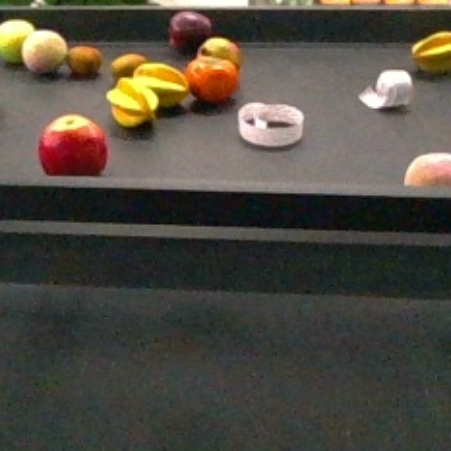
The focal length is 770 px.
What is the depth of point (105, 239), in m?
0.83
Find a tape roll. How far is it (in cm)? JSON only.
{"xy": [266, 124], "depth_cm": 116.2}
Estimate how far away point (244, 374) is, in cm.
73.0
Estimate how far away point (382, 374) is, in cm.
72.1
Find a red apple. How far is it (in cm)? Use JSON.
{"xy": [72, 150], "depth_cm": 103.3}
